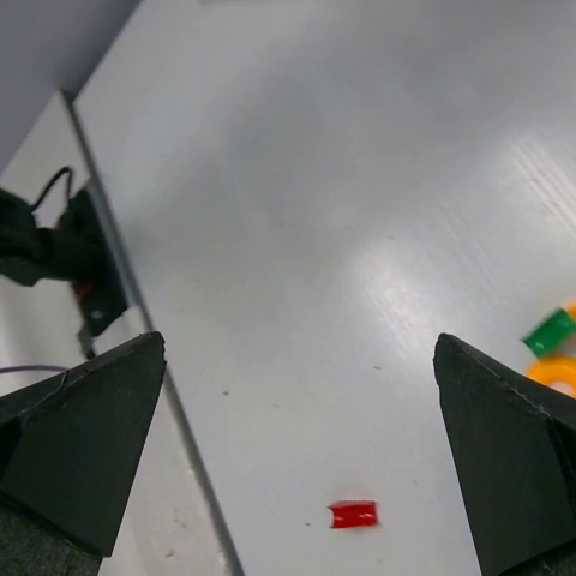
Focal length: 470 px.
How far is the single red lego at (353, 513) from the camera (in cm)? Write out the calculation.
Actual span ≈ 3.4 cm
Edge pixels: (333, 515), (377, 512)
Apparent span = sqrt((377 - 333)^2 + (515 - 512)^2) = 44 px
Depth = focal length * actual span / apparent span = 470 * 3.4 / 44 = 36.3 cm
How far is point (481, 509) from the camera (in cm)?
10.7
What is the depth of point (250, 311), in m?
0.448
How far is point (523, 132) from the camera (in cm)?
32.3
